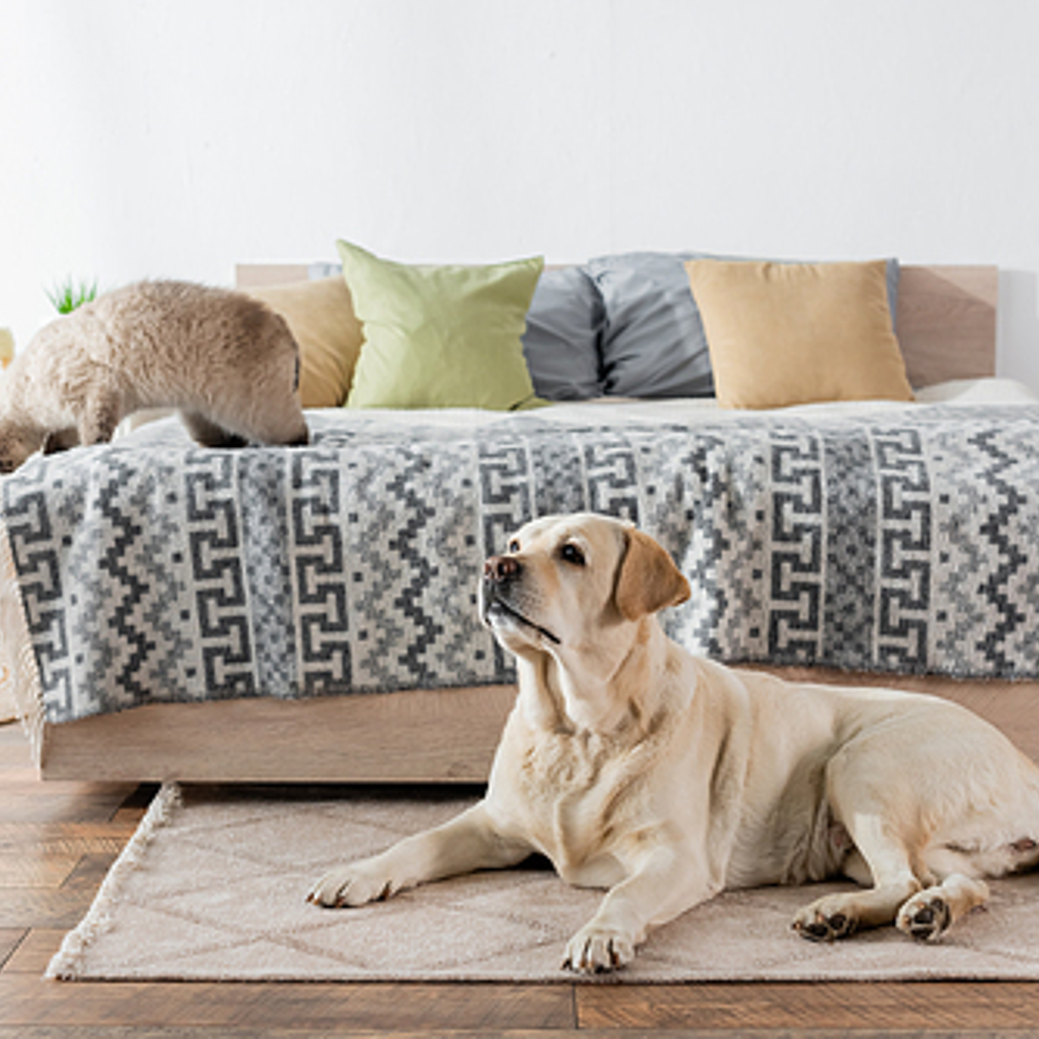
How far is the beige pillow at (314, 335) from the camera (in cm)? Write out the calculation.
Endpoints: (283, 284), (343, 405)
Actual size ≈ 33.3 cm
Size in pixels = √((343 - 283)² + (405 - 284)²) = 135 px
Focal length ≈ 1300 px
Distance = focal length · actual size / size in pixels = 1300 · 33.3 / 135 = 320.7 cm
